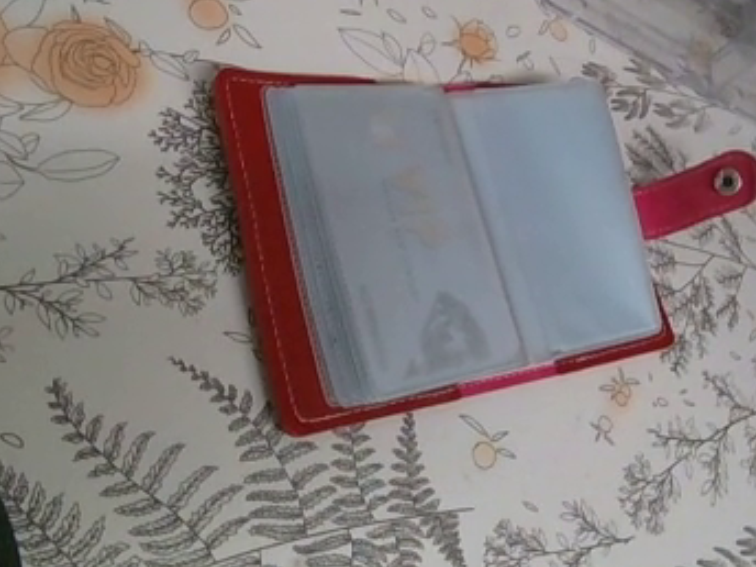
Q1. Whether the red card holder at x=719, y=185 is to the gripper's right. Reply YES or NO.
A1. YES

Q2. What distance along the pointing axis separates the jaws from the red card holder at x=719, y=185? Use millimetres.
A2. Looks like 222 millimetres.

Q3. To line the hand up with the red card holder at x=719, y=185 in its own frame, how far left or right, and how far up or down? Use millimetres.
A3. Shift 112 millimetres to the right and 58 millimetres down.

